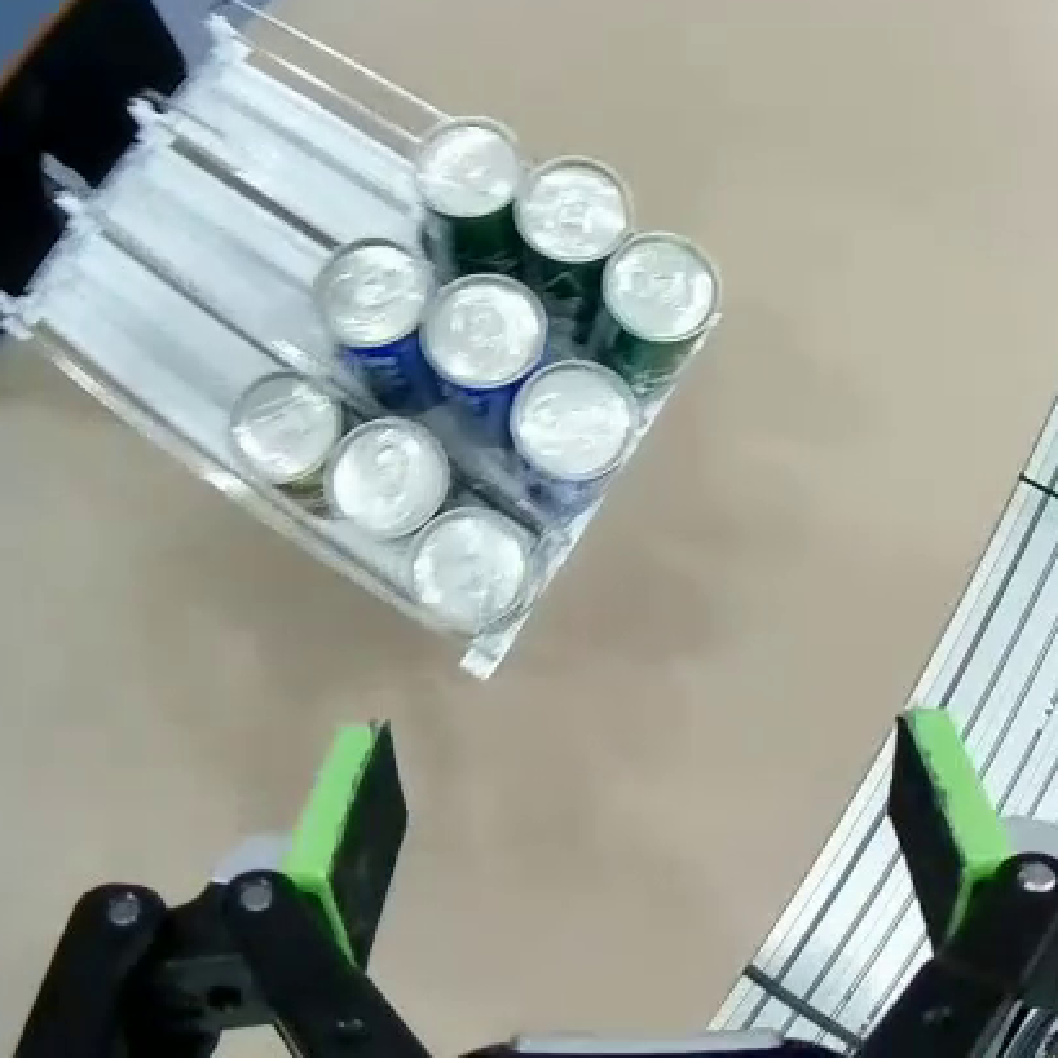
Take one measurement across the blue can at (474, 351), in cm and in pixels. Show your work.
Real span ≈ 5.1 cm
Edge pixels: (421, 330), (529, 373)
Span in pixels = √((529 − 421)² + (373 − 330)²) = 116 px
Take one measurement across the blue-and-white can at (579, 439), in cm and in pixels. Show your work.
Real span ≈ 5.0 cm
Edge pixels: (518, 397), (616, 465)
Span in pixels = √((616 − 518)² + (465 − 397)²) = 119 px
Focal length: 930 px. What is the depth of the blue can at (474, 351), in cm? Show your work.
Distance from the camera = focal length × real span ÷ span in pixels = 930 × 5.1 ÷ 116 = 40.9 cm
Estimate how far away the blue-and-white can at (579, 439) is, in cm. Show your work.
Distance from the camera = focal length × real span ÷ span in pixels = 930 × 5.0 ÷ 119 = 39.1 cm
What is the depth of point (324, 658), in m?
0.491
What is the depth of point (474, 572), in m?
0.387
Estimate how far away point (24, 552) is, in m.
0.473
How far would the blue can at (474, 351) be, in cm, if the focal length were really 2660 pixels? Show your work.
Distance from the camera = focal length × real span ÷ span in pixels = 2660 × 5.1 ÷ 116 = 116.9 cm
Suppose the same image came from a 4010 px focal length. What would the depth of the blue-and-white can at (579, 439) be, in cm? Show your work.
Distance from the camera = focal length × real span ÷ span in pixels = 4010 × 5.0 ÷ 119 = 168.5 cm
